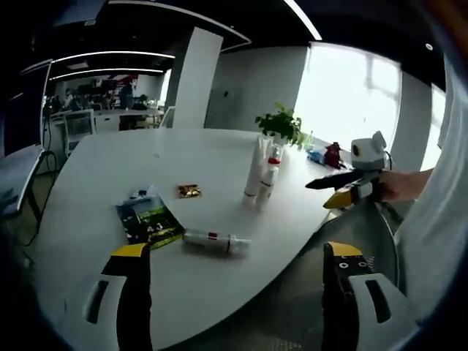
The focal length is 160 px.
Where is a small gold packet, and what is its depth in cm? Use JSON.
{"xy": [189, 191], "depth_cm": 40.9}
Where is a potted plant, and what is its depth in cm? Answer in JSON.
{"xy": [281, 126], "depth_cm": 107.0}
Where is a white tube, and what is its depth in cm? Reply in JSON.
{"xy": [254, 167], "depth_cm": 36.6}
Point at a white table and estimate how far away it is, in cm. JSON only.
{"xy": [110, 168], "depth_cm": 40.7}
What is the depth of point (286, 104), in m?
2.517
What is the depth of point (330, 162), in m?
1.124
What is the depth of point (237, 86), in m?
3.108
